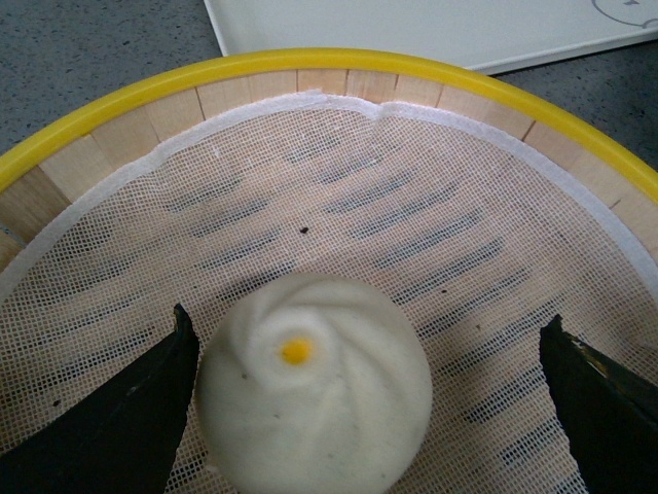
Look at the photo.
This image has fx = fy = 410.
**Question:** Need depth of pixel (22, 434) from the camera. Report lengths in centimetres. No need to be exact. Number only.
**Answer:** 11

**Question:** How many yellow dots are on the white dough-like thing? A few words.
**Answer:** One yellow dot

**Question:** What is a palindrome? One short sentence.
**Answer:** A palindrome is a word or phrase that reads the same forwards and backwards.

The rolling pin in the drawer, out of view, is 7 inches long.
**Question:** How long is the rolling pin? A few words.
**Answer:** 7 inches

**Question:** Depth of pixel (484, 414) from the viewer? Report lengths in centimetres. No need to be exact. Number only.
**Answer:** 12

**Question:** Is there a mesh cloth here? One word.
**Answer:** Yes

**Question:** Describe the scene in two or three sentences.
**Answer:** A round white bun-like item with swirled folds and a yellow dot sits on mesh cloth in a round wooden basket with a yellow rim. Two dark gripper fingers reach in from the lower edges of the photo. Behind the basket, part of a white tray rests on a speckled grey surface.

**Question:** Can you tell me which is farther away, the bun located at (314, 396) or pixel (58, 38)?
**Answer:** pixel (58, 38)

